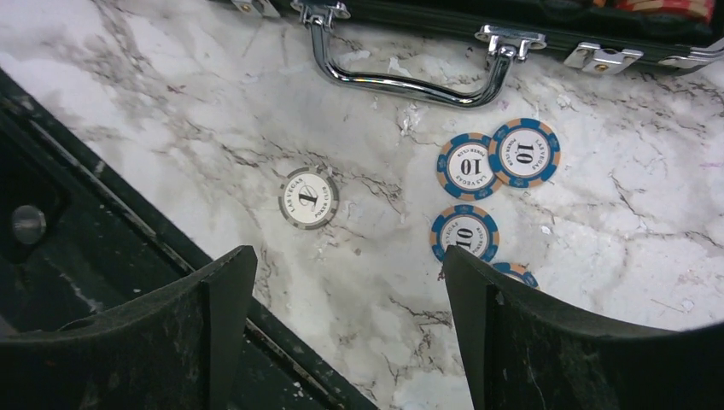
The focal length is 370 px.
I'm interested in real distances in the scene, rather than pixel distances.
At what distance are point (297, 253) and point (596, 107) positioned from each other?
0.20 m

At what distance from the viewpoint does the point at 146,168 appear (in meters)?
0.26

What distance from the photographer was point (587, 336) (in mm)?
56

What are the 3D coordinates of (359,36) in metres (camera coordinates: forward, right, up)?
(0.232, -0.003, 0.107)

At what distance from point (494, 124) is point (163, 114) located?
0.22 metres

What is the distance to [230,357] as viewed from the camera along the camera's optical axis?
0.398 feet

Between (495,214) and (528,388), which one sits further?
(495,214)

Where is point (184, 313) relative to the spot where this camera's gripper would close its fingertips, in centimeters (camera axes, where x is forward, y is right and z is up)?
(-5.9, -3.9, -0.7)

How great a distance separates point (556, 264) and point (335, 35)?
0.633 feet

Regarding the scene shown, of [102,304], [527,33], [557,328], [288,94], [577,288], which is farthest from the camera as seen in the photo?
[102,304]

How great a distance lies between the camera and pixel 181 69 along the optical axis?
0.843 feet

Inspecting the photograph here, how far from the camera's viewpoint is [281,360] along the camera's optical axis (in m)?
0.25

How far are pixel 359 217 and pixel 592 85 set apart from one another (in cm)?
15.4

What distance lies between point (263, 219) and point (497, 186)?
14.9cm

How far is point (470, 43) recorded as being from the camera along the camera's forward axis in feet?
0.72

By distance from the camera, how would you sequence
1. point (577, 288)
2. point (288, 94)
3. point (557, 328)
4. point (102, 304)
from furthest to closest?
point (102, 304) → point (288, 94) → point (577, 288) → point (557, 328)

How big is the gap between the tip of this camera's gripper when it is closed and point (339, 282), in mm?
94

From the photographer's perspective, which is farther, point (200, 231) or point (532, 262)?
point (200, 231)

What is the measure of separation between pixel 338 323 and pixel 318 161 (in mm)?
105

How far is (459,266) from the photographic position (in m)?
0.12

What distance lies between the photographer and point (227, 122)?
25.1 cm

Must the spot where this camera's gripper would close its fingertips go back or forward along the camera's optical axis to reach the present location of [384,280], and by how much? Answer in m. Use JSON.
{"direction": "forward", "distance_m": 0.083}

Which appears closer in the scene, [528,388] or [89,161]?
[528,388]

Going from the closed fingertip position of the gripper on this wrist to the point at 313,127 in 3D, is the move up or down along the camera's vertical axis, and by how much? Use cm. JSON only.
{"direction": "up", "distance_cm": 7.0}

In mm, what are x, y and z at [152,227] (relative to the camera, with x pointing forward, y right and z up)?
(266, -153, -15)

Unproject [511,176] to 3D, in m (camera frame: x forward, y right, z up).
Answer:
(0.211, 0.084, 0.018)

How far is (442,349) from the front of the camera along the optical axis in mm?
226
